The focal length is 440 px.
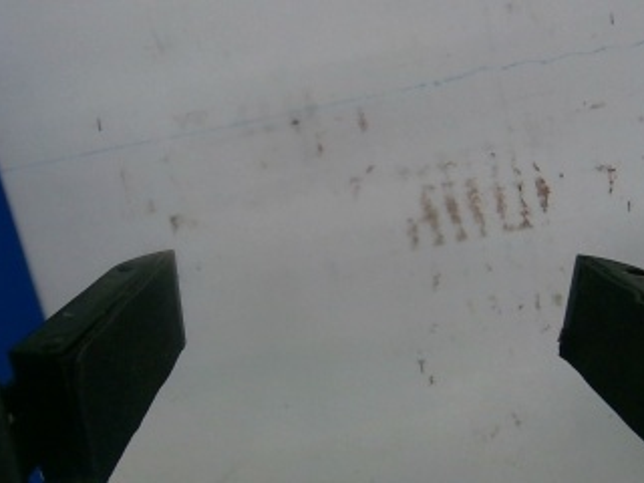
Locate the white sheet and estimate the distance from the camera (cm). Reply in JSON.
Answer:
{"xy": [302, 333], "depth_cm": 22.3}

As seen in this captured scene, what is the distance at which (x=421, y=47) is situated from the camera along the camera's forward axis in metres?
0.204

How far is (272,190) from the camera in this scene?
213mm

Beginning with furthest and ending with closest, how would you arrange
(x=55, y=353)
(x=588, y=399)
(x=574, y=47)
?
(x=588, y=399) > (x=574, y=47) > (x=55, y=353)

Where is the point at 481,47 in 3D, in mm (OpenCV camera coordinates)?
(75, -91, 203)

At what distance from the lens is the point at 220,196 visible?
21.4 centimetres

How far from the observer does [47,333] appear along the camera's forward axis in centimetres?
6.6

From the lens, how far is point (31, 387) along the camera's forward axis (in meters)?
0.061

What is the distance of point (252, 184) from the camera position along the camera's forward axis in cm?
21.3

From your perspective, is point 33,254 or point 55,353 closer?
point 55,353

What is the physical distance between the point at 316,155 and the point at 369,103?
35 mm

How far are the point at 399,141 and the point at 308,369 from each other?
12.3cm

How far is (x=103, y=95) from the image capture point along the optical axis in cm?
20.8

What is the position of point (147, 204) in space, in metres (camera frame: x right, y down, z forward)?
(-0.085, -0.018, 0.215)

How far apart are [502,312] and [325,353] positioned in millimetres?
92

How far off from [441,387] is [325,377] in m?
0.061

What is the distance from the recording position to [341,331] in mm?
222

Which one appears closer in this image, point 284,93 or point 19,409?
point 19,409
